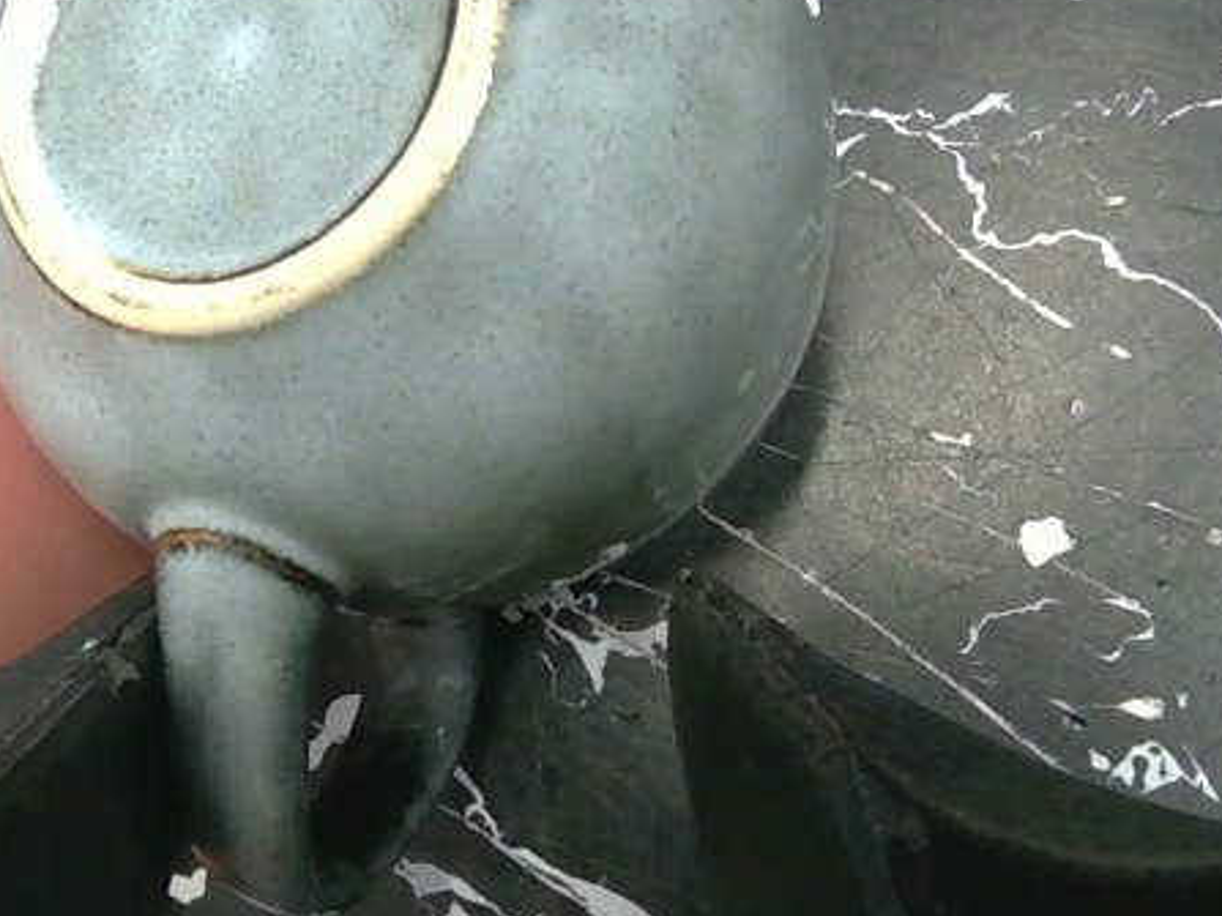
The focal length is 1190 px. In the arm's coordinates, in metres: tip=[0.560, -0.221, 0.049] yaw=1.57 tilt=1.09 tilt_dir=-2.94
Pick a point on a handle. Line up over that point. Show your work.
Handle: pixel (302, 849)
Going straight down, the gripper lands at: (435, 592)
Error right in the picture ≈ -0.004 m
Error up in the picture ≈ -0.028 m
Picture right, in the arm's axes = (cos(yaw), sin(yaw)) = (cos(1.57), sin(1.57)) = (0.001, 1.000)
Picture up, in the arm's axes = (-sin(yaw), cos(yaw)) = (-1.000, 0.001)
Move = error right * picture right + error up * picture up = -0.004 * (0.001, 1.000) + (-0.028) * (-1.000, 0.001) = (0.028, -0.004) m
New position = tip + move = (0.560, -0.221) + (0.028, -0.004) = (0.588, -0.225) m
Length of the move = sqrt(0.028^2 + (-0.004)^2) = 0.028 m
Lined up to begin with (within 0.02 m)? 0.028 >= 0.02, so no
